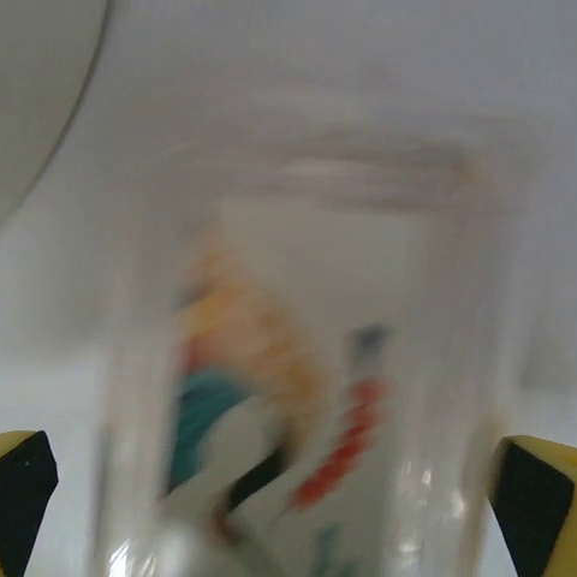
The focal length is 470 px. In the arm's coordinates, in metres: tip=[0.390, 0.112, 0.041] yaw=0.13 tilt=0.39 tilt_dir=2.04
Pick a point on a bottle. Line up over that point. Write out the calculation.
Bottle: pixel (315, 397)
Going straight down, the gripper lands at: (282, 419)
Error right in the picture ~ 0.008 m
Error up in the picture ~ 0.006 m
Picture right, in the arm's axes = (cos(yaw), sin(yaw)) = (cos(0.13), sin(0.13)) = (0.992, 0.130)
Picture up, in the arm's axes = (-sin(yaw), cos(yaw)) = (-0.130, 0.992)
Move = error right * picture right + error up * picture up = 0.008 * (0.992, 0.130) + 0.006 * (-0.130, 0.992) = (0.007, 0.007) m
Goal = tip + move = (0.390, 0.112) + (0.007, 0.007) = (0.397, 0.119) m
Distance to move = sqrt(0.007**2 + 0.007**2) = 0.010 m
Lined up to begin with (within 0.02 m)? 0.010 < 0.02, so yes
